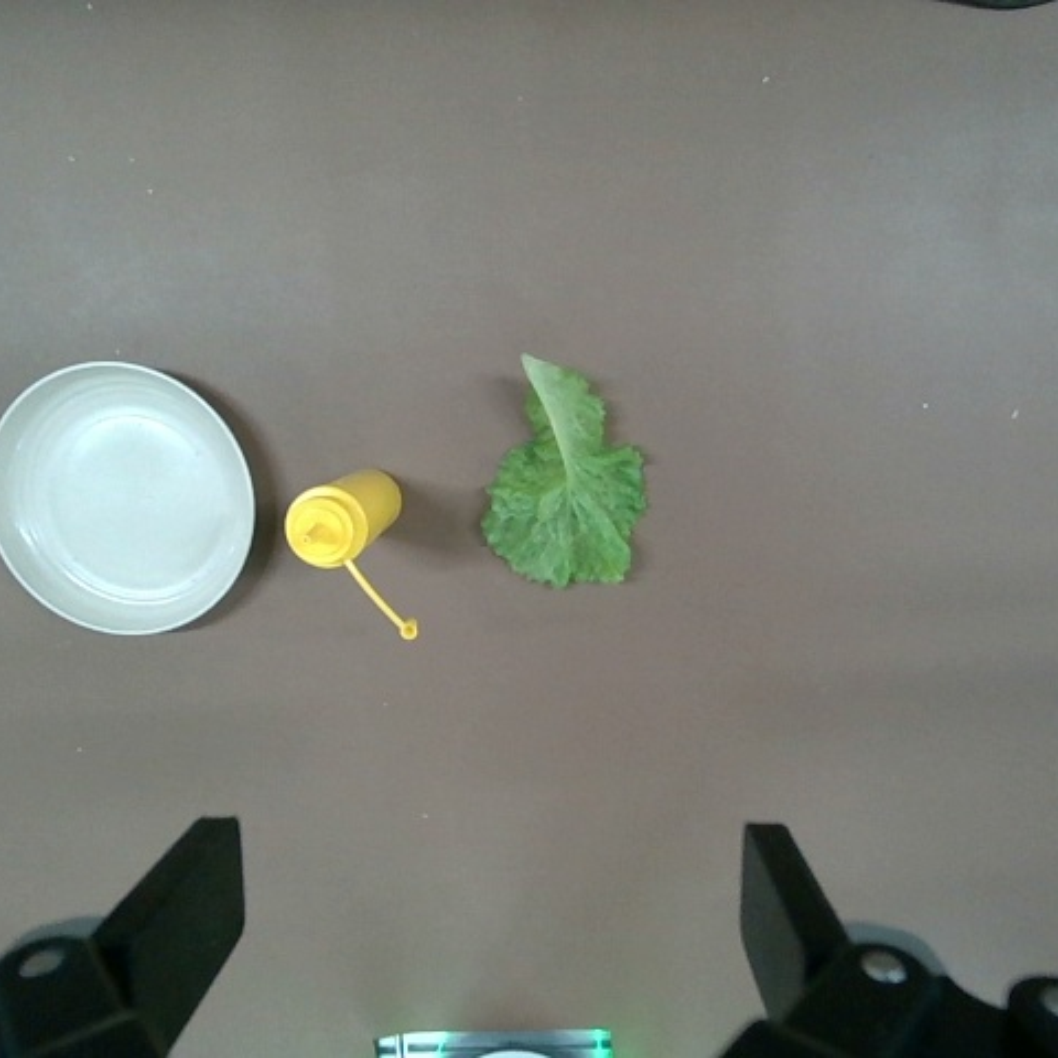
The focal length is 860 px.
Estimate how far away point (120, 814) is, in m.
0.68
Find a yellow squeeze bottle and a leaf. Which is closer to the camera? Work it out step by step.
Yellow squeeze bottle: pixel (342, 516), depth ≈ 48.4 cm
Leaf: pixel (567, 494), depth ≈ 60.5 cm
Compare the depths: 48.4 < 60.5
Closer: yellow squeeze bottle
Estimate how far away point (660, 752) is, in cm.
66.1
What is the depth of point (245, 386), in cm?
61.9
